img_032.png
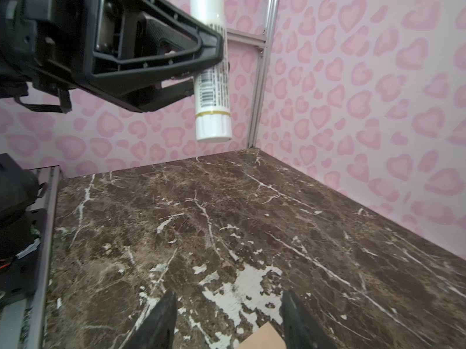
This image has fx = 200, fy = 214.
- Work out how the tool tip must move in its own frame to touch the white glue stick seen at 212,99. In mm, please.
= left 8, then up 71, then forward 72
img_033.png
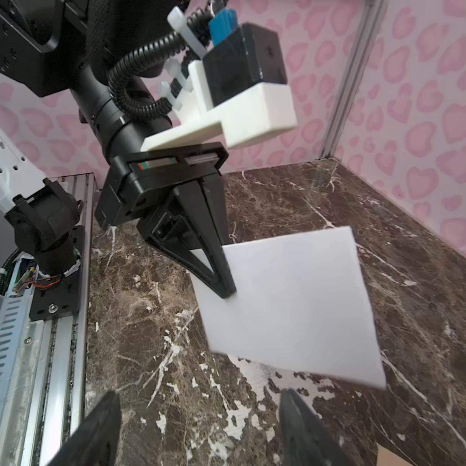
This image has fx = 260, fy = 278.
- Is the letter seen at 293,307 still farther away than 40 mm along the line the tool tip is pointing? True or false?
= true
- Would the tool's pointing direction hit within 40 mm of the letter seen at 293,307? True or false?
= false
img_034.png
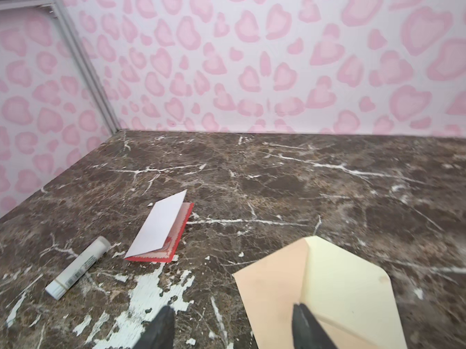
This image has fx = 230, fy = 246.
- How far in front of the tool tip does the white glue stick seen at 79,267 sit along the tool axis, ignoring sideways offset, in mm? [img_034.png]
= 199
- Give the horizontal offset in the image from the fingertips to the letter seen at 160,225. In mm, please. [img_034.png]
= left 116
